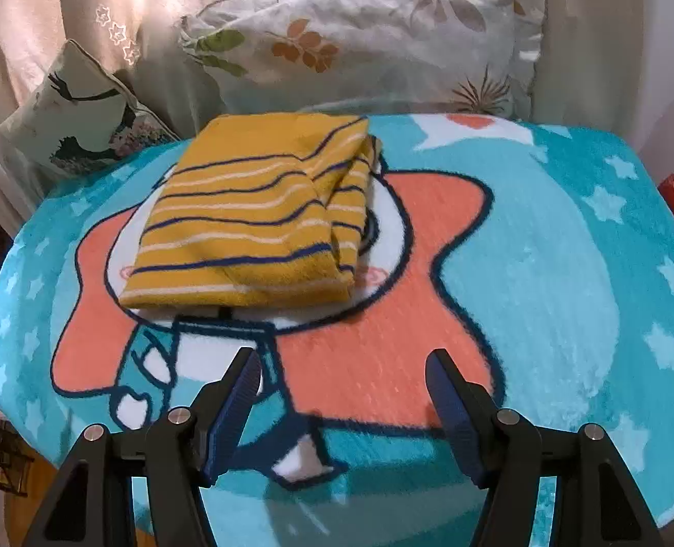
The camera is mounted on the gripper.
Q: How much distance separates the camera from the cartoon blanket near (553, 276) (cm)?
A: 20.5 centimeters
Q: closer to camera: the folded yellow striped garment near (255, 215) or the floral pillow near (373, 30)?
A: the folded yellow striped garment
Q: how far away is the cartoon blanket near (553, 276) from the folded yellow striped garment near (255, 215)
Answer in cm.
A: 23.7 centimeters
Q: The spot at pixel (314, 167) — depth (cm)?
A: 25.1 centimeters
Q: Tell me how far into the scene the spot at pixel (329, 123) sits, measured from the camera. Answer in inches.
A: 11.2 inches
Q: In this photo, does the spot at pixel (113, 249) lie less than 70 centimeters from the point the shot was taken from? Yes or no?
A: yes
